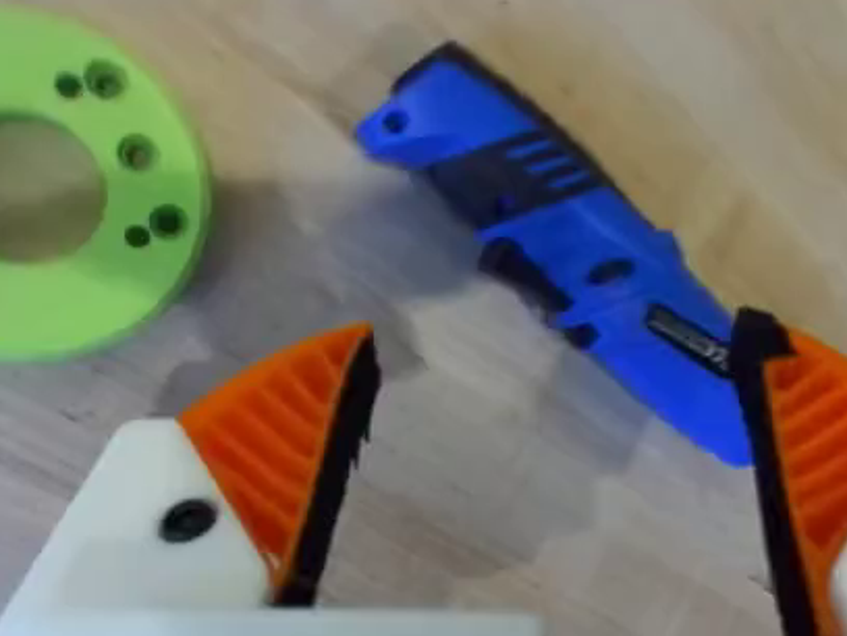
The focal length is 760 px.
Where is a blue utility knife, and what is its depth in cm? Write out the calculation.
Position in the image: (555, 252)
Edge pixels: (540, 307), (635, 207)
Span in the image = √((635 - 540)² + (307 - 207)²) = 138 px
True span ≈ 4.7 cm
Distance from the camera = focal length · true span / span in the image = 760 · 4.7 / 138 = 25.9 cm
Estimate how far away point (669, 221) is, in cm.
31.1
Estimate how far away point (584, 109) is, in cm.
28.8
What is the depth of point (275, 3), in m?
0.235
